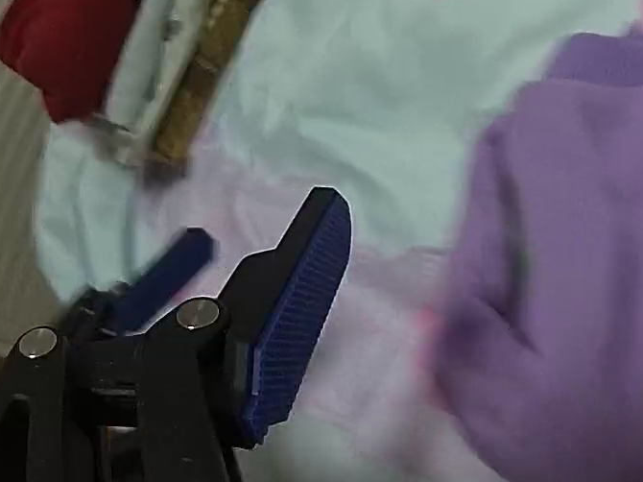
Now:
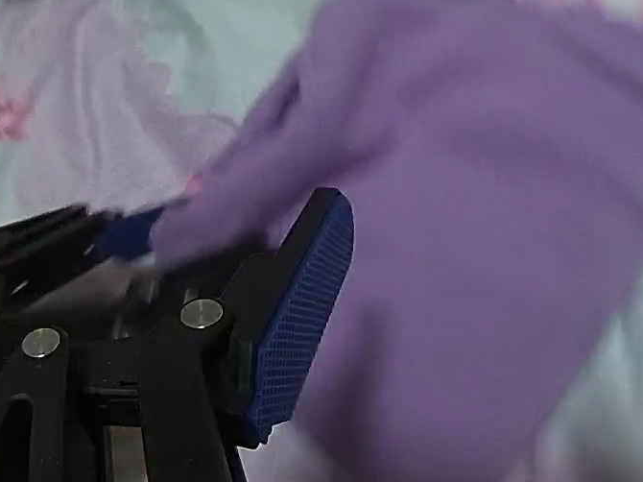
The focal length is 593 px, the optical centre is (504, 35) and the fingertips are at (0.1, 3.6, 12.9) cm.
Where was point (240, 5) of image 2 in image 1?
[390, 134]
